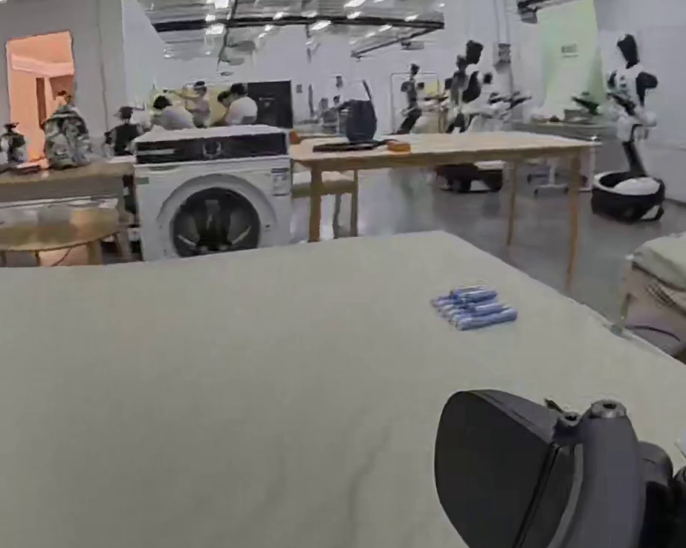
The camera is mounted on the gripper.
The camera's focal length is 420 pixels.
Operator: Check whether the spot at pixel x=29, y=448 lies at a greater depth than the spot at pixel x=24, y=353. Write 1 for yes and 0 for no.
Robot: 0
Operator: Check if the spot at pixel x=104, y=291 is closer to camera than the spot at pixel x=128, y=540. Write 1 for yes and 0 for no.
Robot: 0
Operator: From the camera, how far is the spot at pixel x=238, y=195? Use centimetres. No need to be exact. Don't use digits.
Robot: One hundred fifty-six centimetres
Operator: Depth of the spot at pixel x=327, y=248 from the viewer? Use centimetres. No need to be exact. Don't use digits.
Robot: One hundred fourteen centimetres
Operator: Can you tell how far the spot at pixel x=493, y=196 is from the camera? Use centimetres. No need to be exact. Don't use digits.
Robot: Four hundred thirty-six centimetres
